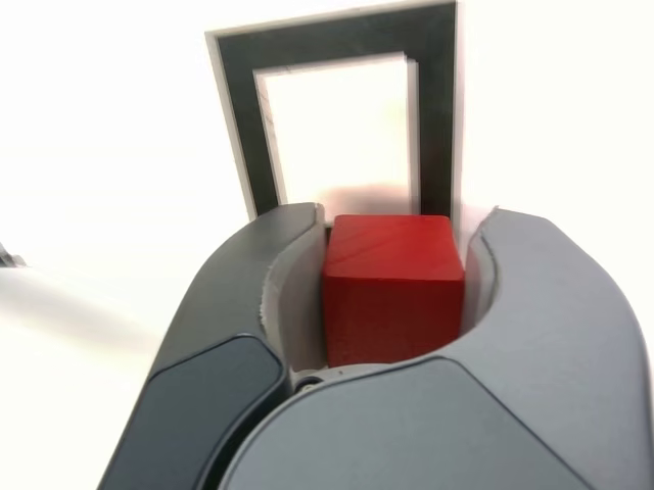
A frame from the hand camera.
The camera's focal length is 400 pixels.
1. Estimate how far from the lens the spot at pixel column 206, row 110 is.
17.5 centimetres
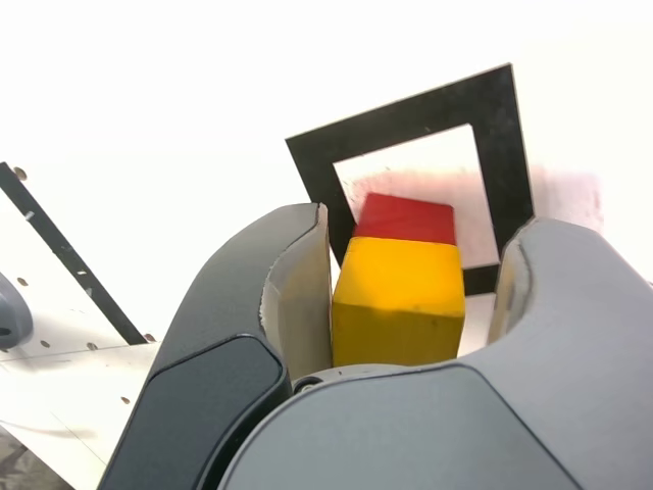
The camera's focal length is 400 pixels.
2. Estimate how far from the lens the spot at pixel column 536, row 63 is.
14.5 centimetres
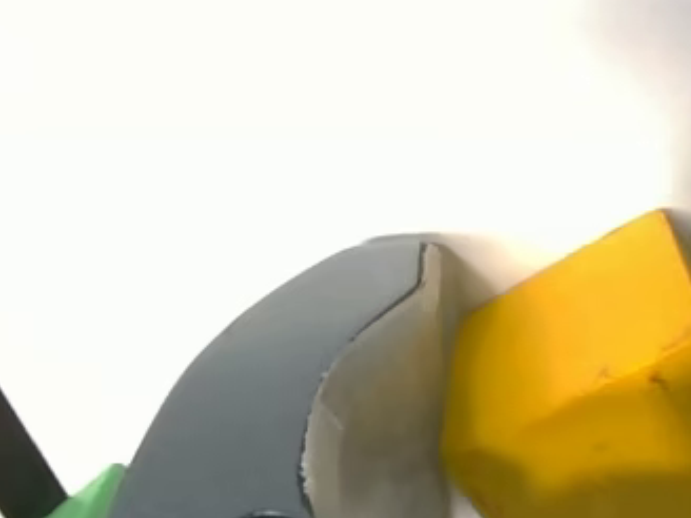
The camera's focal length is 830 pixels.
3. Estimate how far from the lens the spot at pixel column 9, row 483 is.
17.8 centimetres
